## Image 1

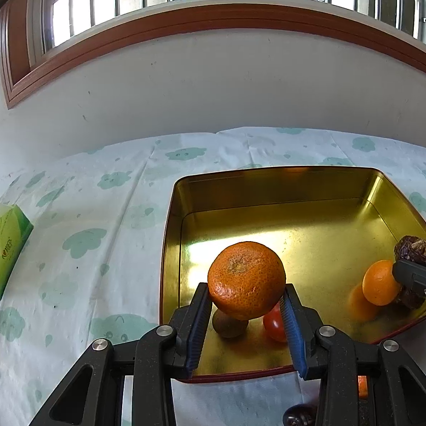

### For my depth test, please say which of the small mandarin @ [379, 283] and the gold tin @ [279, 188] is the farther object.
gold tin

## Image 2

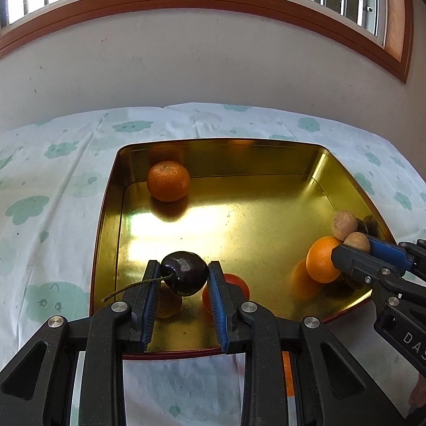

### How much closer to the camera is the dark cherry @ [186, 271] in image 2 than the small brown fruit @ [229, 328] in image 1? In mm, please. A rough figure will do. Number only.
36

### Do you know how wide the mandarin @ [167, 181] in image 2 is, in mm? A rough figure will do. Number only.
41

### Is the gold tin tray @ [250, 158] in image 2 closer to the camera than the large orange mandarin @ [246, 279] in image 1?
no

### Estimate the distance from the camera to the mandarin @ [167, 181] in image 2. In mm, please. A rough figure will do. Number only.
191

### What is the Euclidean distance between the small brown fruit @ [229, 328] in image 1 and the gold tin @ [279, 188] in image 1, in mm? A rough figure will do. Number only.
154

